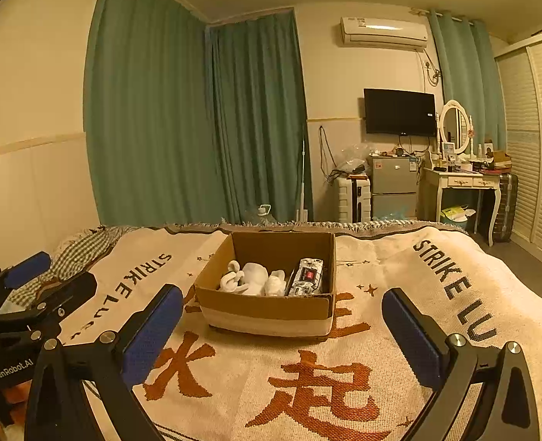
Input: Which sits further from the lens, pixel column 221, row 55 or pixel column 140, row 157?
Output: pixel column 221, row 55
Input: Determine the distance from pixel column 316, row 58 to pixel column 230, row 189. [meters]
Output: 1.55 metres
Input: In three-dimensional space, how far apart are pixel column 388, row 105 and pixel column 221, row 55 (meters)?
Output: 1.71 metres
